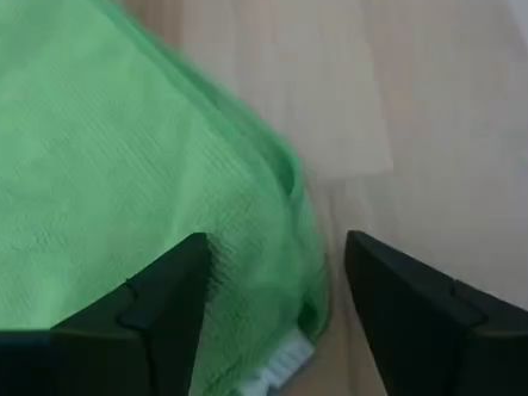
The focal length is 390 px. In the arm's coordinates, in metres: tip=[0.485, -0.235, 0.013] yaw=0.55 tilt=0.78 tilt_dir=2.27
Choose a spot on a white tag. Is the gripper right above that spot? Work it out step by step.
White tag: pixel (275, 360)
Spot straight below the gripper: (279, 252)
Gap right in the image ≈ -0.003 m
Gap up in the image ≈ -0.029 m
Image right, in the arm's axes = (cos(yaw), sin(yaw)) = (cos(0.55), sin(0.55)) = (0.853, 0.523)
Image up, in the arm's axes = (-sin(yaw), cos(yaw)) = (-0.523, 0.853)
Move = gap right × image right + gap up × image up = -0.003 × (0.853, 0.523) + (-0.029) × (-0.523, 0.853) = (0.013, -0.026) m
Target = tip + move = (0.485, -0.235) + (0.013, -0.026) = (0.498, -0.261) m
Length of the move = √(0.013² + (-0.026)²) = 0.029 m
Lined up (within 0.02 m)? 0.029 ≥ 0.02, so no
